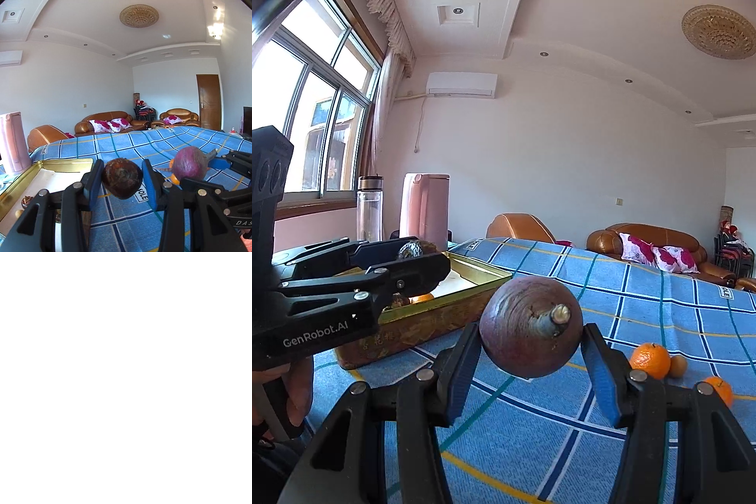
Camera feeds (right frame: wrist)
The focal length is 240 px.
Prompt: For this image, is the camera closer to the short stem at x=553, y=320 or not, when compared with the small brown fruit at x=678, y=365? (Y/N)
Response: Y

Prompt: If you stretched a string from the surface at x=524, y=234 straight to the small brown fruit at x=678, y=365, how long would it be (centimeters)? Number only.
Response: 134.7

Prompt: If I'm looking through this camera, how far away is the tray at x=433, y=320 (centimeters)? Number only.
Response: 26.6

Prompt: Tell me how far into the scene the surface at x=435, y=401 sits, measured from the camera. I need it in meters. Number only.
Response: 0.066

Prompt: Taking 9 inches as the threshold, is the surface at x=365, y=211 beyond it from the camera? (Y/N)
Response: Y

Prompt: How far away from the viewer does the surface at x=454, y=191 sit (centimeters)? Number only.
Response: 256.7

